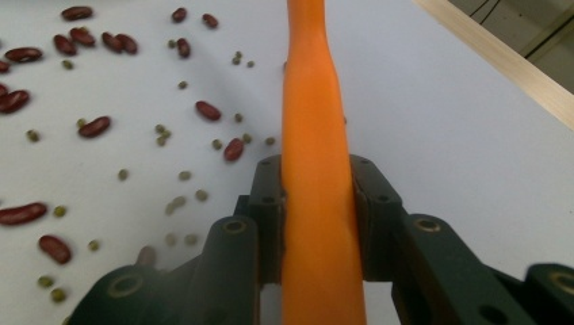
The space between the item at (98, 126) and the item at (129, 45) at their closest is 5.2 centimeters.
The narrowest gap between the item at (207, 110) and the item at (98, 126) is 4.4 centimeters.
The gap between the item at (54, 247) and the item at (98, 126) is 5.0 centimeters.
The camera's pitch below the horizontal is 58 degrees.
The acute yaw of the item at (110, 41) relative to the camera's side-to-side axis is 28 degrees.
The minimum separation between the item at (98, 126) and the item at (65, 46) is 5.2 centimeters.
